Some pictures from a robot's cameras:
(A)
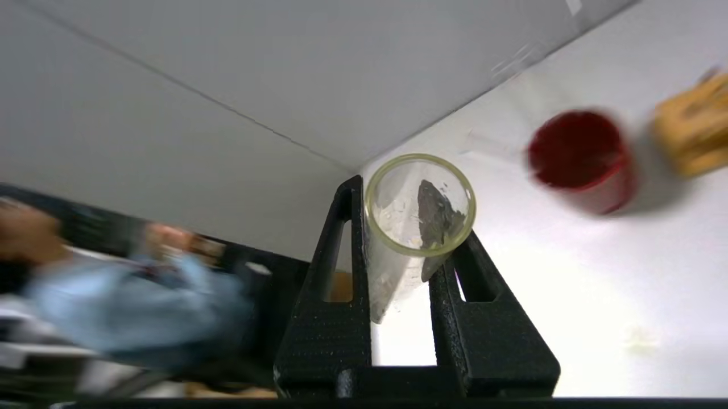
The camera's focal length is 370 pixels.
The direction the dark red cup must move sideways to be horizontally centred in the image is left.
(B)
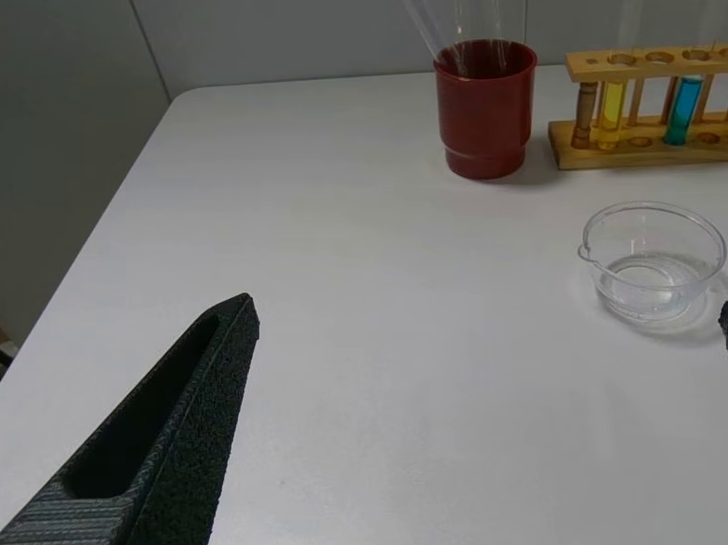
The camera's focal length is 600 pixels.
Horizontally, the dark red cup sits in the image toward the right.
